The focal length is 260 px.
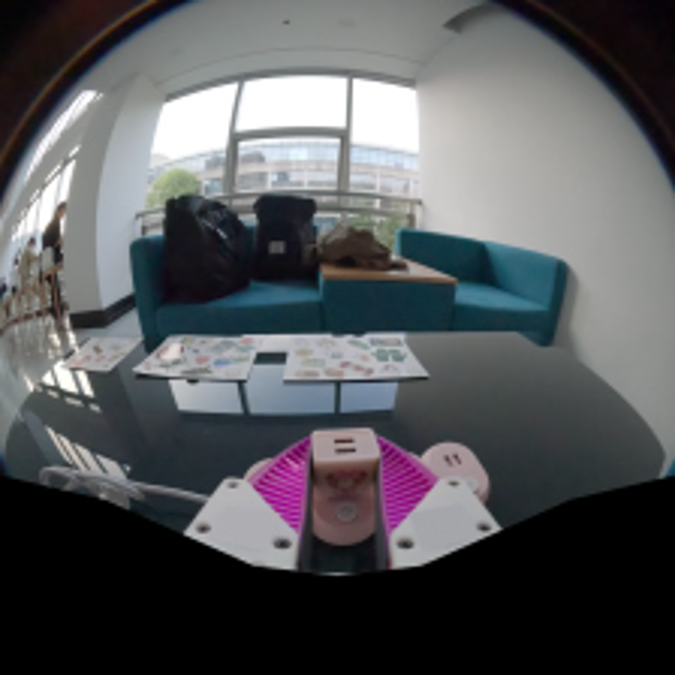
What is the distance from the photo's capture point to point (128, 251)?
210.7cm

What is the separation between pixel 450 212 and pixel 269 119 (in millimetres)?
2260

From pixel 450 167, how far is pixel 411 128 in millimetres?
1069

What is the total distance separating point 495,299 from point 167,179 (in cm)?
346.9

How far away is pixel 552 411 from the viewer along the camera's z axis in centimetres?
27.6

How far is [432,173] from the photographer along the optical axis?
2141mm

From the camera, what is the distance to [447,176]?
1.892 meters

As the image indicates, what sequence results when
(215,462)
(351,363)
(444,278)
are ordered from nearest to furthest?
1. (215,462)
2. (351,363)
3. (444,278)

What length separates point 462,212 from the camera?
5.821ft

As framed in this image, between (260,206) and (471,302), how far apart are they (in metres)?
1.041

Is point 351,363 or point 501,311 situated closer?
point 351,363

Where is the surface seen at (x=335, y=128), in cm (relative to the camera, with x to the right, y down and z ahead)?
(-2.3, -234.5, 226.4)

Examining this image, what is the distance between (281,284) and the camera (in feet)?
3.468

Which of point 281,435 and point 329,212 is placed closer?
point 281,435

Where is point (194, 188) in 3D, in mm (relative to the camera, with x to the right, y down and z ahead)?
(-1656, -1709, 2335)

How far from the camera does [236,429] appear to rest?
26.1 cm

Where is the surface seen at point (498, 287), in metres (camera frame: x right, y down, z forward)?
(0.939, -0.286, 1.318)

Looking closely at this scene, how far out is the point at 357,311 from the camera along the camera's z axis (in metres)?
0.821

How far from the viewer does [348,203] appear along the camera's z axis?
255.4 cm

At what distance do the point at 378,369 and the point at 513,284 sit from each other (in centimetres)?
124.7

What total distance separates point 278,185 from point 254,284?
203.3cm

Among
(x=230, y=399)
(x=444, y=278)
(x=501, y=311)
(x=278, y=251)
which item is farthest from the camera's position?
(x=278, y=251)

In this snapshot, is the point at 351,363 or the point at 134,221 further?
the point at 134,221
